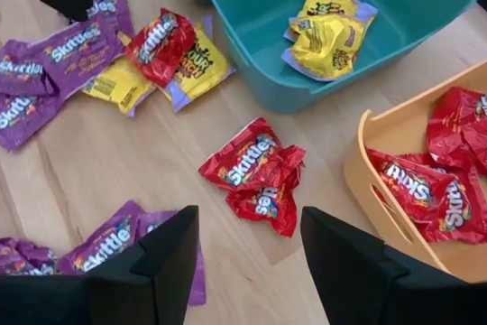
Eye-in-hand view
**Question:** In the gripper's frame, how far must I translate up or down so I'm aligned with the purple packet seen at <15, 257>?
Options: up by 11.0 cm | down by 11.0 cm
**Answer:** down by 11.0 cm

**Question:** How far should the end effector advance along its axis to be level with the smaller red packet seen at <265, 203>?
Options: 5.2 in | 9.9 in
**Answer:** 5.2 in

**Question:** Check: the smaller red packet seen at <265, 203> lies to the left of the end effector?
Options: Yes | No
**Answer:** No

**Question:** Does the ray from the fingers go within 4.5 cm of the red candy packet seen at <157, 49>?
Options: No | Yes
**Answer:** No

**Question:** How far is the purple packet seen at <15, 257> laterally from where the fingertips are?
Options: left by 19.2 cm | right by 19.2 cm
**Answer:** left by 19.2 cm

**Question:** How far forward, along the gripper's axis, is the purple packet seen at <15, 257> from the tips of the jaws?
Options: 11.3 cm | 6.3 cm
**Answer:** 11.3 cm

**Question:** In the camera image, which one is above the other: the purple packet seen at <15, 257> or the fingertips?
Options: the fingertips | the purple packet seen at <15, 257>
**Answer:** the fingertips

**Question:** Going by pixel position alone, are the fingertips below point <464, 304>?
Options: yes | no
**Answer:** no

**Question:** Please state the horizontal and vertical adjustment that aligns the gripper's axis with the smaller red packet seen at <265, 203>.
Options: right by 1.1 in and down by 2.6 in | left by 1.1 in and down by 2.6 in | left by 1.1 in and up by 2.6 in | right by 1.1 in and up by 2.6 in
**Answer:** right by 1.1 in and down by 2.6 in

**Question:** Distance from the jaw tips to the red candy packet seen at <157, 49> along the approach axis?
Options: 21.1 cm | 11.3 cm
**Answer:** 21.1 cm

